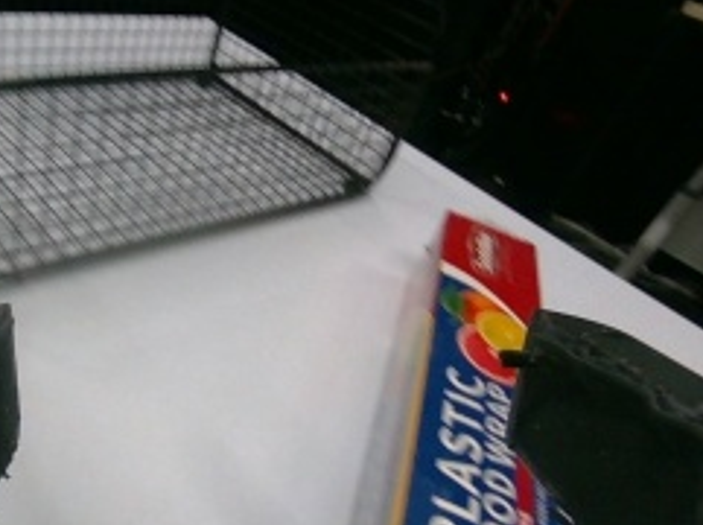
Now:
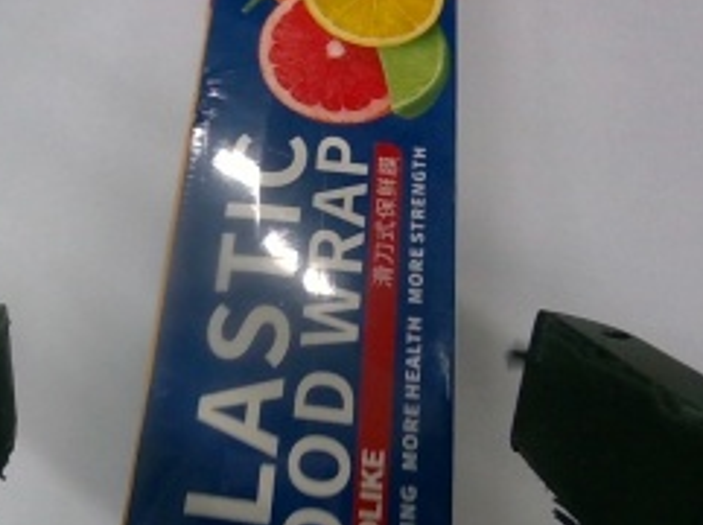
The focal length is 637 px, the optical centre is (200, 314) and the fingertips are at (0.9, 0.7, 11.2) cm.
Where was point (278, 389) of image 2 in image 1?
[477, 470]
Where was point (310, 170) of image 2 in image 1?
[485, 393]
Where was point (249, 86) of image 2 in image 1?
[455, 353]
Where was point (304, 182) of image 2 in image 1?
[483, 396]
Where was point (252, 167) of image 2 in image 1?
[458, 382]
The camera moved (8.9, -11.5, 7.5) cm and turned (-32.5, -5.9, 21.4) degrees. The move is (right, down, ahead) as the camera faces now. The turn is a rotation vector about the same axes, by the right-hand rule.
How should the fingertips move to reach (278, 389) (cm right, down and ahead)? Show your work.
Match in image 1: (477, 470)
Lens distortion: small
Without the rotation = (477, 470) rotated by (32.5, 5.9, -21.4) degrees = (554, -41)
Parallax in y = -41 − 389 = -430 px
Pixels from centre = -41 − 314 = -355 px
Depth = (focal length × move down − pixels from centre × move ahead) / parallax = (637 × (-11.5) − (-355) × 7.5) / (-430) = (-7325.5 − (-2662.5)) / (-430) = -4663 / (-430) = 10.8 cm
Right of the camera = (x − centre x) × depth / focal length = (278 − 200) × 10.8 / 637 = 1.3 cm
Down from the camera = (y − centre y) × depth / focal length = (389 − 314) × 10.8 / 637 = 1.3 cm
Offset = (right, down, depth) − fingertips = (1.3, 1.3, 10.8) − (0.9, 0.7, 11.2) = (0.4, 0.6, -0.4) cm
Between the fingers? yes
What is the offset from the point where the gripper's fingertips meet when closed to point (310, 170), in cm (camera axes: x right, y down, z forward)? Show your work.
Match in image 1: (485, 393)
Lens distortion: small
Without the rotation = (485, 393) rotated by (32.5, 5.9, -21.4) degrees = (555, -145)
Parallax in y = -145 − 170 = -315 px
Pixels from centre = -145 − 314 = -459 px
Depth = (focal length × move down − pixels from centre × move ahead) / parallax = (637 × (-11.5) − (-459) × 7.5) / (-315) = (-7325.5 − (-3442.5)) / (-315) = -3883 / (-315) = 12.3 cm
Right of the camera = (x − centre x) × depth / focal length = (310 − 200) × 12.3 / 637 = 2.1 cm
Down from the camera = (y − centre y) × depth / focal length = (170 − 314) × 12.3 / 637 = -2.8 cm
Offset = (right, down, depth) − fingertips = (2.1, -2.8, 12.3) − (0.9, 0.7, 11.2) = (1.2, -3.5, 1.1) cm
Between the fingers? no
